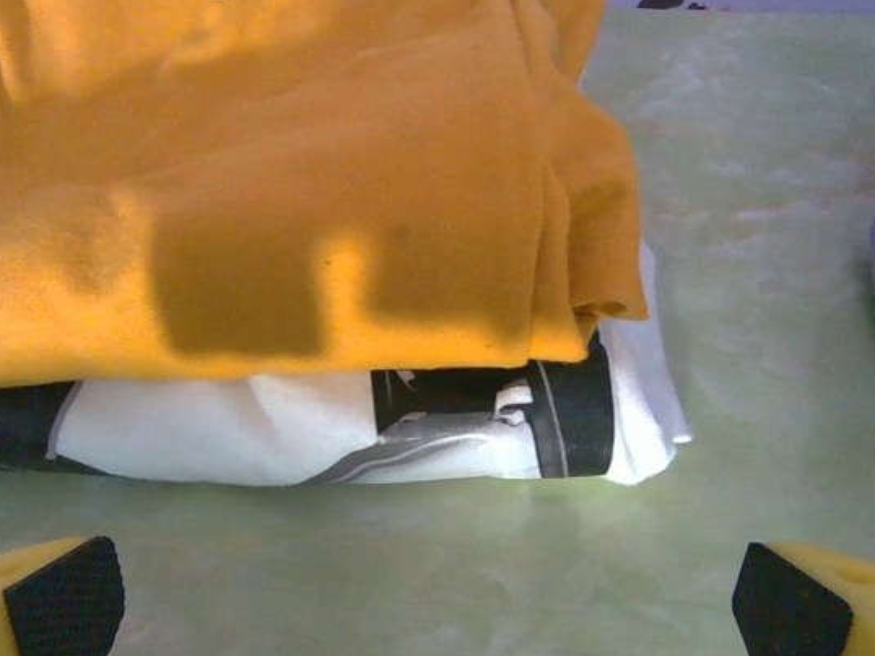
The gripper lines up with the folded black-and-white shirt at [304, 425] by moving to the left.
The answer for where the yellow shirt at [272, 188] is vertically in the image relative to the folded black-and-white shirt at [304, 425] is up.
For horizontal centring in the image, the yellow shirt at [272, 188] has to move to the right.
